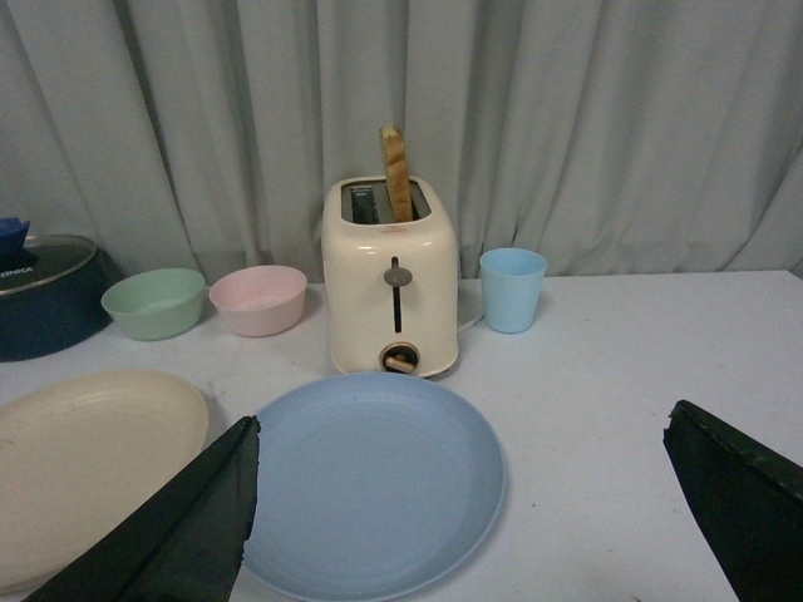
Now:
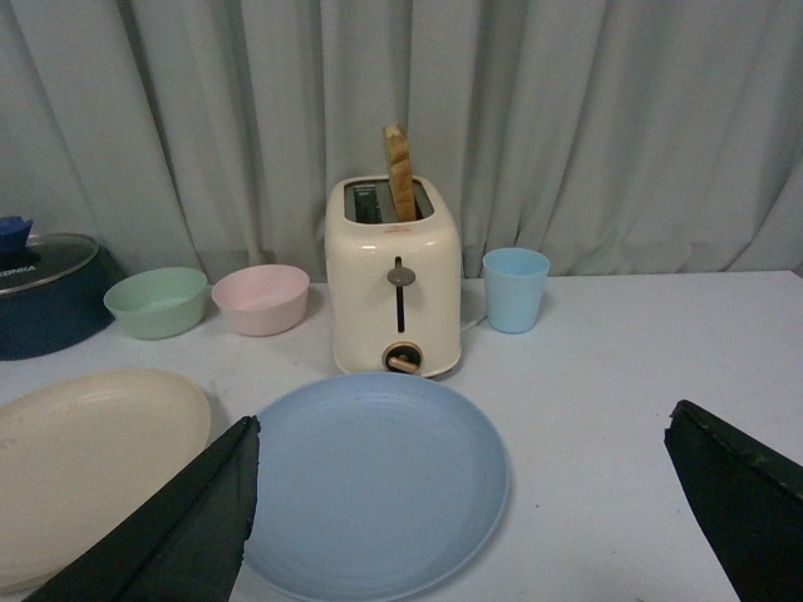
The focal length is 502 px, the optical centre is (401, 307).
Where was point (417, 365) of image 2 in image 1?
[414, 365]
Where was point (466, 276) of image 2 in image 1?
[463, 276]
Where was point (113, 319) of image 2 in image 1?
[111, 320]
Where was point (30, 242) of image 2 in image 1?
[28, 244]
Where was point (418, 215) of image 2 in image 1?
[415, 215]
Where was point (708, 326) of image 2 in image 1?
[705, 326]
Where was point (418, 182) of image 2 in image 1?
[415, 182]
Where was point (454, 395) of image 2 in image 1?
[451, 395]
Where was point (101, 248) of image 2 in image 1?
[98, 250]
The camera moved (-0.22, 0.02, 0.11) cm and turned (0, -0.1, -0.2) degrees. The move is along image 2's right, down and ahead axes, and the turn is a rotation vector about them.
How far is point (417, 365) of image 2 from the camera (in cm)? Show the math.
Same point in image 1: (414, 365)
Lens distortion: small
With the camera's turn undone = (414, 365) rotated by (0, 0.1, 0.2) degrees = (415, 365)
Shift in x = 415 - 417 = -2 px, too small to triangulate
Depth ≈ 48.8 cm
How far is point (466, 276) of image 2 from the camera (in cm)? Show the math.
Same point in image 1: (463, 276)
Lens distortion: small
With the camera's turn undone = (463, 276) rotated by (0, 0.1, 0.2) degrees = (464, 276)
Shift in x = 464 - 466 = -2 px, too small to triangulate
Depth ≈ 70.9 cm
